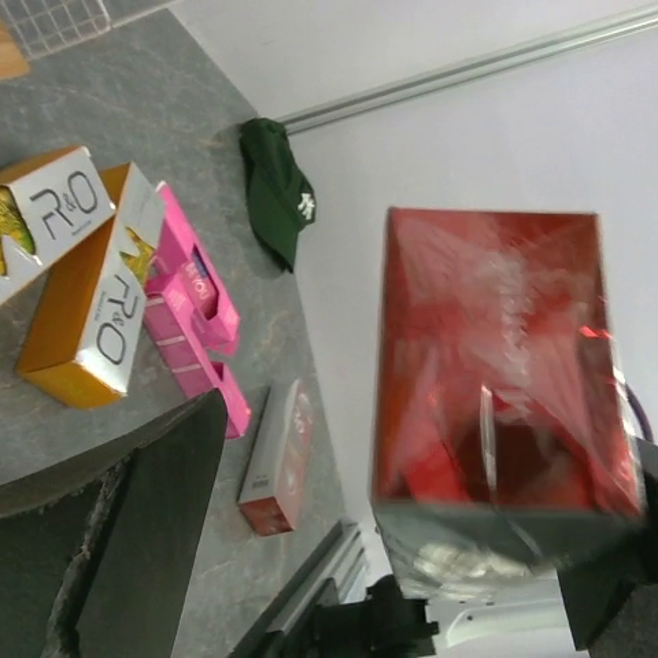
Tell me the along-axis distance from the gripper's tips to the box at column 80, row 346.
111 mm

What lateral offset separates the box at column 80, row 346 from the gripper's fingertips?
Left by 173 mm

